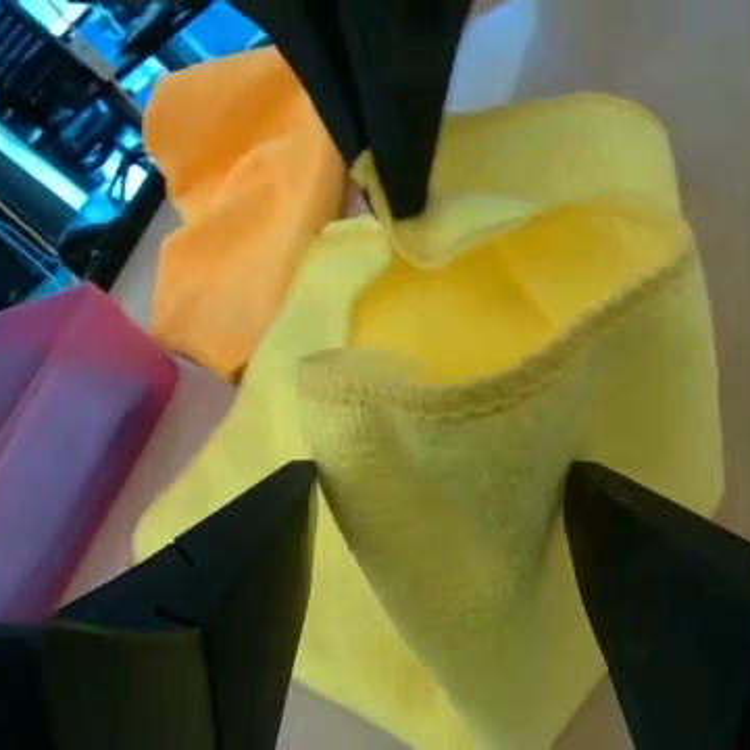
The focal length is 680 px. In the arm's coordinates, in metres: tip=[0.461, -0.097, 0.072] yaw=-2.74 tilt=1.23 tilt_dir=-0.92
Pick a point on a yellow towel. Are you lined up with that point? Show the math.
Yellow towel: at (465, 398)
Where the gripper would land if lowered vertically: (443, 498)
Offset right in the image ≈ 0.016 m
Offset up in the image ≈ -0.003 m
Image right, in the arm's axes = (cos(yaw), sin(yaw)) = (cos(-2.74), sin(-2.74)) = (-0.920, -0.391)
Image up, in the arm's axes = (-sin(yaw), cos(yaw)) = (0.391, -0.920)
Move = offset right × image right + offset up × image up = 0.016 × (-0.920, -0.391) + (-0.003) × (0.391, -0.920) = (-0.016, -0.003) m
Target = tip + move = (0.461, -0.097) + (-0.016, -0.003) = (0.445, -0.100) m
Length of the move = √((-0.016)² + (-0.003)²) = 0.016 m
Lined up (within 0.02 m)? 0.016 < 0.02, so yes
